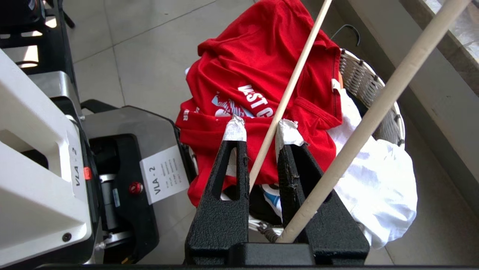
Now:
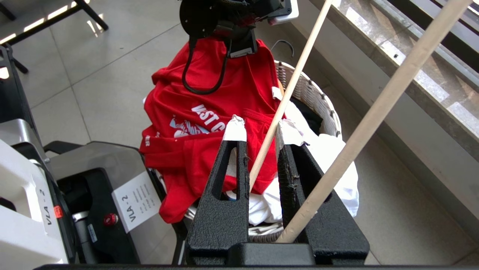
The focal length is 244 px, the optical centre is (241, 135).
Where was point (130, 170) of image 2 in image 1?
[161, 142]
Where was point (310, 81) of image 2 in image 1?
[375, 76]
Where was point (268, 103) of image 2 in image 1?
[325, 96]
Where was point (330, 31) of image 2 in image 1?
[401, 22]
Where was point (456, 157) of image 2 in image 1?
out of view
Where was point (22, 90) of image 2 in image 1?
[67, 42]
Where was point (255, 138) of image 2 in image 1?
[306, 132]
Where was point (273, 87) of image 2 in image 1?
[333, 79]
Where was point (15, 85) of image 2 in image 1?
[61, 36]
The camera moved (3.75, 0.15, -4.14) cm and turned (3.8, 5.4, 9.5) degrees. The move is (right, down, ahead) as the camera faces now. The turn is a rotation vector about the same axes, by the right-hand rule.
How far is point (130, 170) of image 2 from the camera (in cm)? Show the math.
Same point in image 1: (161, 142)
Lens distortion: small
With the camera's turn undone = (161, 142) rotated by (-3.8, -5.4, -9.5) degrees = (138, 174)
Parallax in x = 138 − 130 = 8 px, too small to triangulate
Depth by eye ≈ 57.4 cm
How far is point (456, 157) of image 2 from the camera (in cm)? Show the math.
Same point in image 1: out of view, so can't triangulate
Depth by eye ≈ 53.7 cm
